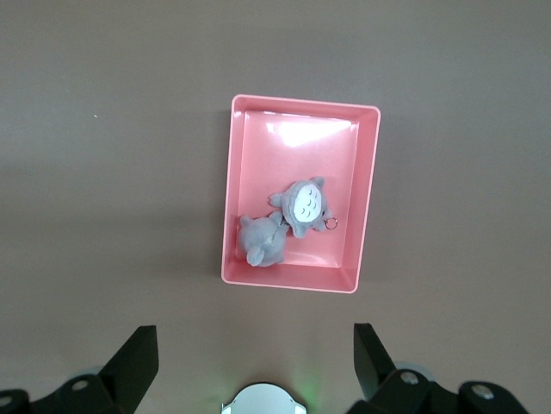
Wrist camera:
(1) Need to align with the grey plush toy at (303, 204): what's my horizontal and vertical correction? Answer in a sentence.
Solution: Translate 0.061 metres right and 0.016 metres up.
(2) What is the forward (approach-axis) distance from the jaw tips to the grey plush toy at (303, 204)? Tell me briefly.
Solution: 0.432 metres along the approach axis.
